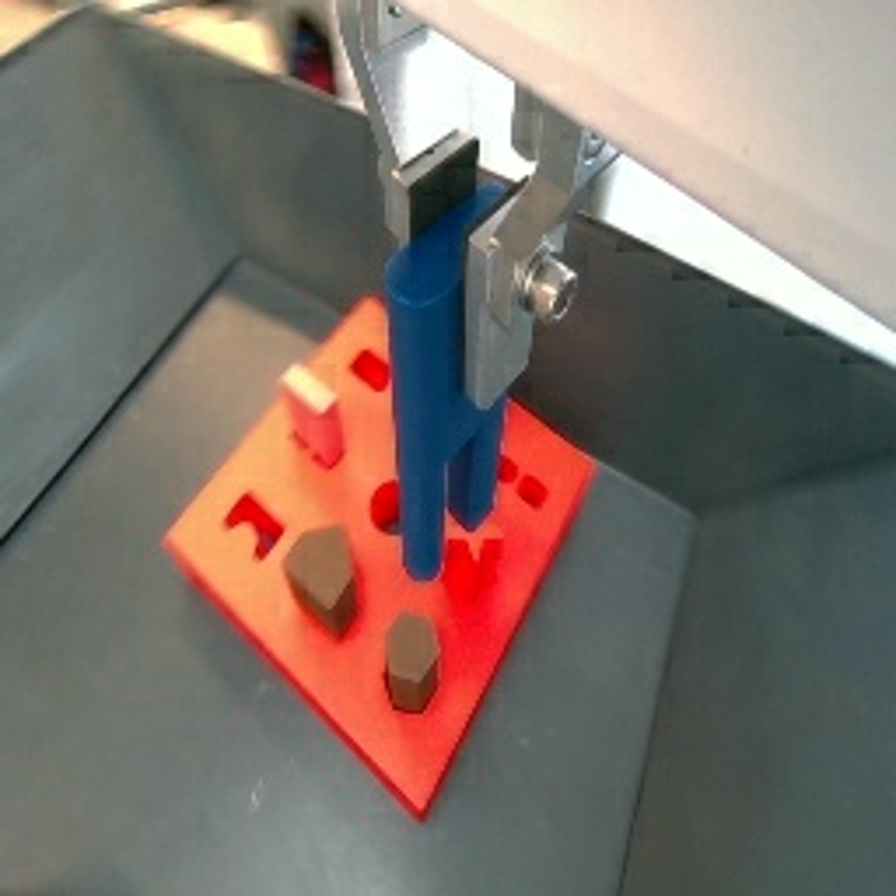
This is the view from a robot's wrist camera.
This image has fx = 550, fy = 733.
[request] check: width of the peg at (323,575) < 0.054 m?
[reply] yep
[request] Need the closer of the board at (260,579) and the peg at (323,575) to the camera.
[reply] the peg
